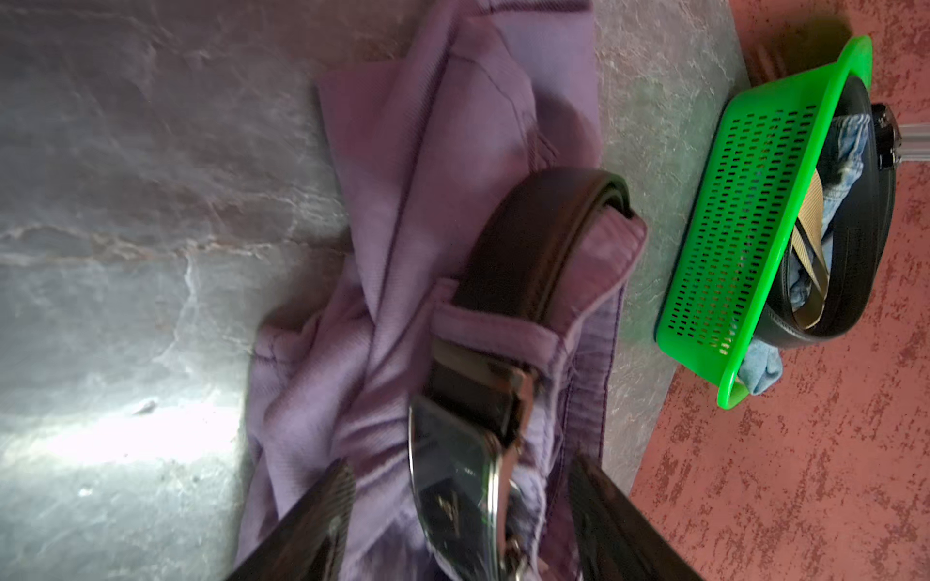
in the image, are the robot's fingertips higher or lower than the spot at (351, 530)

Higher

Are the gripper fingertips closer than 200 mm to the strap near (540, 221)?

Yes

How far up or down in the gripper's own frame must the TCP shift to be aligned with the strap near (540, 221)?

54 mm up

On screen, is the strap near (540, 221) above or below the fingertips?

Above

